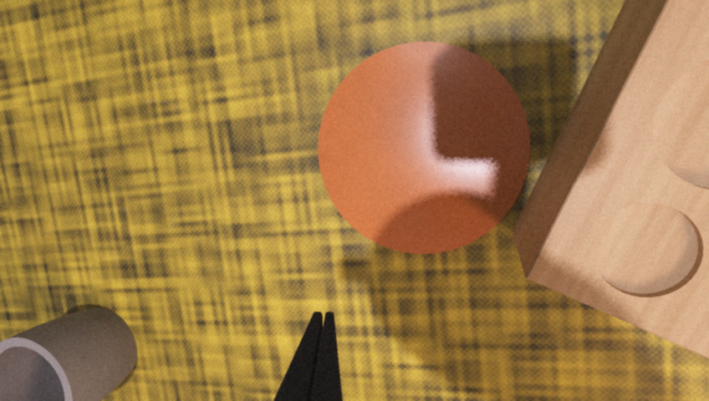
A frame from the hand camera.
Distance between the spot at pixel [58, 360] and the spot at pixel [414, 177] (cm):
20.4 cm
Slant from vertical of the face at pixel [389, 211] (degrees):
90°
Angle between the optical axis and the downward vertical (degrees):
18°
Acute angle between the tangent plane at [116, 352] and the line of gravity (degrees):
6°
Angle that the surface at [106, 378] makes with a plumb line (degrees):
4°
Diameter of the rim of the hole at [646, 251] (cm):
3.0 cm
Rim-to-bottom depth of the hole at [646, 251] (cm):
0.3 cm
